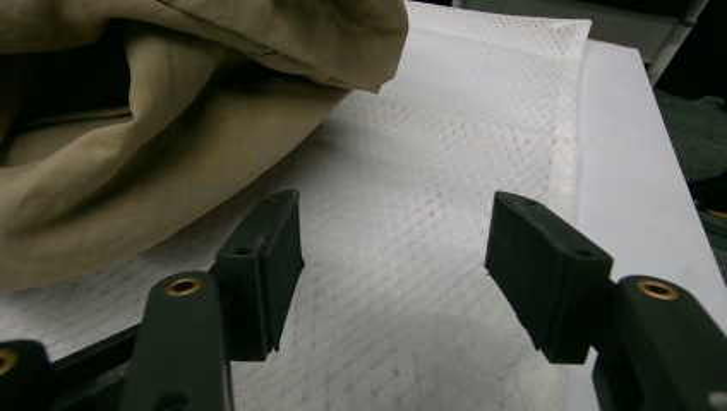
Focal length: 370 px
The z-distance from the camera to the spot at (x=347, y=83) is 5.6 in.
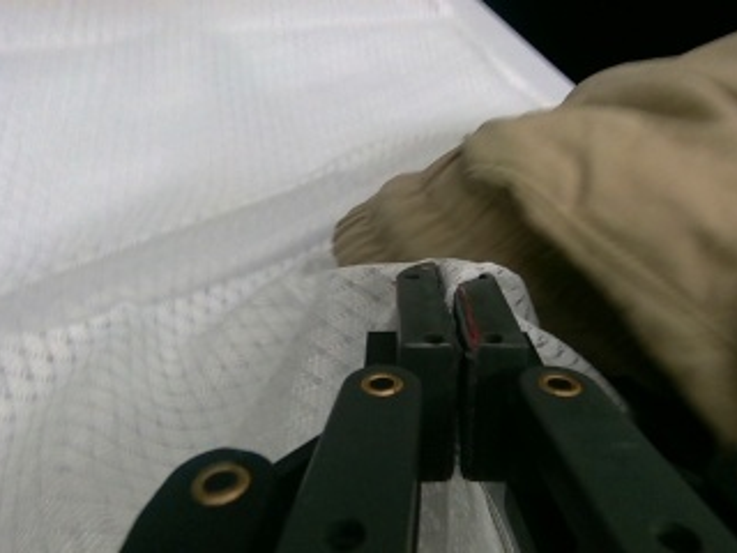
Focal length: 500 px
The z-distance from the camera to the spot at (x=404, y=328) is 3.4 in.
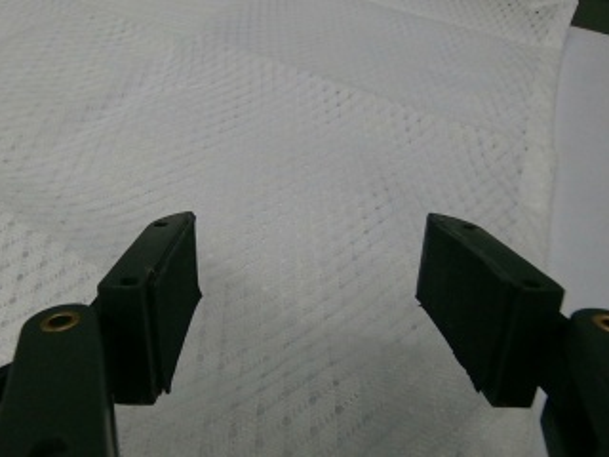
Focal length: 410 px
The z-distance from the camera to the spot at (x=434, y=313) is 4.0 in.
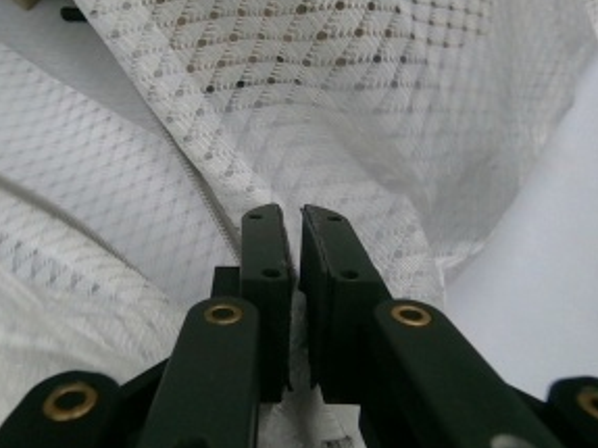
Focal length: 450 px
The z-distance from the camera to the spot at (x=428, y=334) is 2.7 in.
